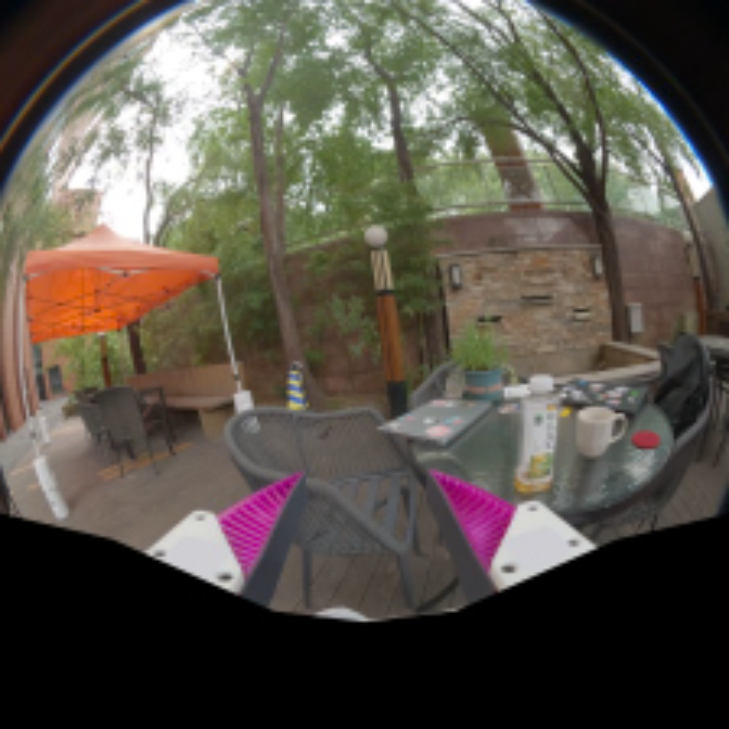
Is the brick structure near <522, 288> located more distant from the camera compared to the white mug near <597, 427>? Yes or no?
Yes
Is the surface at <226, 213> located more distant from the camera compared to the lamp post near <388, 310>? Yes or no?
Yes
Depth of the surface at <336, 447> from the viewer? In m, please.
Roughly 1.116 m.
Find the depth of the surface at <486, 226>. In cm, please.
Roughly 314.1 cm.
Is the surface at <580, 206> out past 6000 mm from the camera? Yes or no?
No
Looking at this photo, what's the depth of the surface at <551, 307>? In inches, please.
I'd say 121.5 in.
